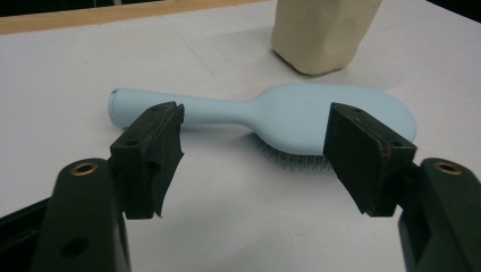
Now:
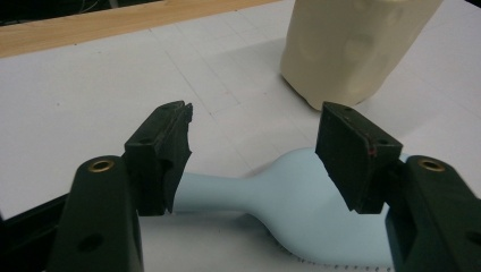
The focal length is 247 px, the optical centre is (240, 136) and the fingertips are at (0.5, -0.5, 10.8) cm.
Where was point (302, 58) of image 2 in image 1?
[288, 28]
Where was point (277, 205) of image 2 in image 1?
[264, 115]
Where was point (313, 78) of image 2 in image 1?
[297, 44]
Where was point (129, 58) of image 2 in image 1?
[145, 34]
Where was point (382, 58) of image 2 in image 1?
[350, 21]
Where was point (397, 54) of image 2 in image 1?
[363, 20]
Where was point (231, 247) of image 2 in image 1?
[230, 159]
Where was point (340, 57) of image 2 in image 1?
[316, 19]
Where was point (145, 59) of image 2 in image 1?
[158, 35]
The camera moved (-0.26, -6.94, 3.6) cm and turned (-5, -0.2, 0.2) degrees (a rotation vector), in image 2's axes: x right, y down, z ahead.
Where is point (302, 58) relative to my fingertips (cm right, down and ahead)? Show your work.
Match in image 1: (288, 28)
Lens distortion: small
Without the rotation = (288, 28) rotated by (5, 0.2, -0.2) degrees = (291, 1)
Shift in y = 1 - 58 = -57 px
Pixels from centre = 1 - 136 = -135 px
Depth = (focal length * move down - pixels from centre * move ahead) / shift = (247 * (-6.94) - (-135) * 3.6) / (-57) = (-1714.18 - (-486)) / (-57) = -1228.18 / (-57) = 21.5 cm
Right of the camera = (x - centre x) * depth / focal length = (302 - 240) * 21.5 / 247 = 5.4 cm
Down from the camera = (y - centre y) * depth / focal length = (58 - 136) * 21.5 / 247 = -6.8 cm
From the fingertips = (right, down, depth) - fingertips = (5.4, -6.8, 21.5) - (0.5, -0.5, 10.8) = (4.9, -6.3, 10.7) cm
Between the fingers? no
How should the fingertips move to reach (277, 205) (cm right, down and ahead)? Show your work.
Match in image 1: (264, 115)
Lens distortion: small
Without the rotation = (264, 115) rotated by (5, 0.2, -0.2) degrees = (265, 93)
Shift in y = 93 - 205 = -112 px
Pixels from centre = 93 - 136 = -43 px
Depth = (focal length * move down - pixels from centre * move ahead) / shift = (247 * (-6.94) - (-43) * 3.6) / (-112) = (-1714.18 - (-154.8)) / (-112) = -1559.38 / (-112) = 13.9 cm
Right of the camera = (x - centre x) * depth / focal length = (277 - 240) * 13.9 / 247 = 2.1 cm
Down from the camera = (y - centre y) * depth / focal length = (205 - 136) * 13.9 / 247 = 3.9 cm
From the fingertips = (right, down, depth) - fingertips = (2.1, 3.9, 13.9) - (0.5, -0.5, 10.8) = (1.6, 4.4, 3.1) cm
Between the fingers? no
